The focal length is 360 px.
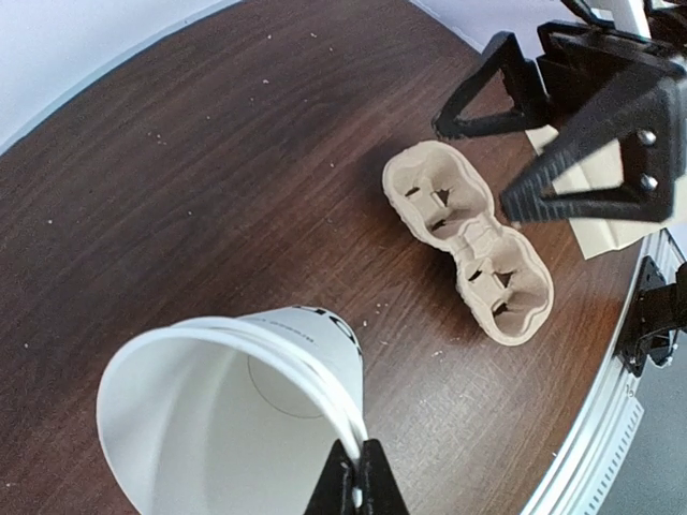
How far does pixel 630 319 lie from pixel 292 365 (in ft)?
1.701

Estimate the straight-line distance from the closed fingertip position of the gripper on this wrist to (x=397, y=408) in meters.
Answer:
0.230

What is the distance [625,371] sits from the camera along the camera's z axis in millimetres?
387

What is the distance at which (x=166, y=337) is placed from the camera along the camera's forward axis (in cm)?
9.2

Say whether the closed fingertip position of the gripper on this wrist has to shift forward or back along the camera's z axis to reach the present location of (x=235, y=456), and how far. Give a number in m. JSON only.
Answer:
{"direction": "forward", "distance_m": 0.037}

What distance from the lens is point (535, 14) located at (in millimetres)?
413

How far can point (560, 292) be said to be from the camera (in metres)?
0.391

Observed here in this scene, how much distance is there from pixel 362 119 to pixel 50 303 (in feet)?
1.239

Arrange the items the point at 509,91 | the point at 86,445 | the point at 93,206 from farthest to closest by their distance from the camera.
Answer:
1. the point at 93,206
2. the point at 86,445
3. the point at 509,91

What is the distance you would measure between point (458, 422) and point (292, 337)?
27.7 centimetres

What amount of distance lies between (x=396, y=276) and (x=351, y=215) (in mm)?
74

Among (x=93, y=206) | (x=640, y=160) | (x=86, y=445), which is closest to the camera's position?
(x=640, y=160)

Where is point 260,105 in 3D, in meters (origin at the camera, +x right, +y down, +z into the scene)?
(-0.101, -0.178, 0.361)

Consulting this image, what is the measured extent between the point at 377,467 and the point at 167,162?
34.4cm

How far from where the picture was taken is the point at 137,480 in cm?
9.7

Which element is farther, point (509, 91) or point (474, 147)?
point (474, 147)

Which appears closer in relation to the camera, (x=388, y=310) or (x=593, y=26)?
(x=593, y=26)

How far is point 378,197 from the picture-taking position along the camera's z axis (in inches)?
14.26

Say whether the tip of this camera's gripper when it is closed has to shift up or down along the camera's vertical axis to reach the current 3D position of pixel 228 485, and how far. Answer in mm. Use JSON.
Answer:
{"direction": "down", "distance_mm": 32}

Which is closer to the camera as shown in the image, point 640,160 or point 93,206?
point 640,160

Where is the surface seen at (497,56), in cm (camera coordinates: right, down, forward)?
(8.3, -12.2, 17.2)

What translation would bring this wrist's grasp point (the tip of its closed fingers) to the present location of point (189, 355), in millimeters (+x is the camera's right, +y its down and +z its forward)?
(-58, -22, 22)

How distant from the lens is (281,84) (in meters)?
0.376

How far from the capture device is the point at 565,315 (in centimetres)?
38.3

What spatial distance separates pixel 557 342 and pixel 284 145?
0.376 m

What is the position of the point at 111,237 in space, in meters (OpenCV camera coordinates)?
(-0.226, -0.028, 0.286)

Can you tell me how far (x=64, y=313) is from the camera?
0.839 ft
